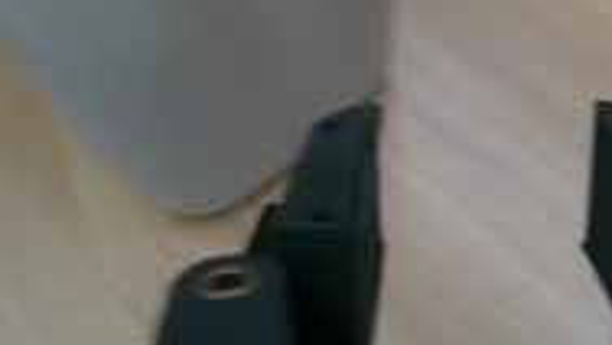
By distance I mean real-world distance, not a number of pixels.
Between the point at [258, 99] and the point at [193, 56], the distance is 0.029 m.
The point at [434, 216] lies at roughly 0.226 m from the camera.
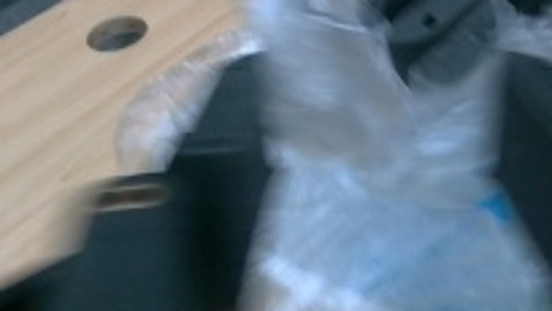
Between the point at [461, 87] and the point at [25, 177], the distance is 0.330 m.
The point at [115, 109] lies at roughly 0.429 m from the camera.
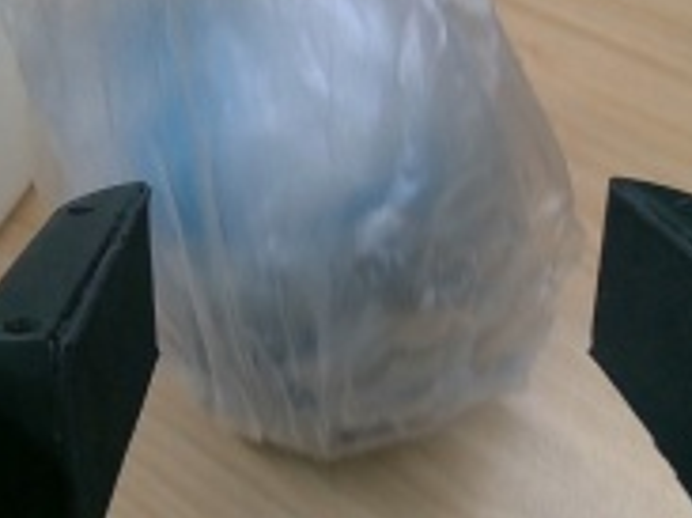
Between the plastic bag at [285, 115] and the point at [221, 304], the distance is 0.045 m.
The point at [277, 425] lies at roughly 0.204 m from the camera.
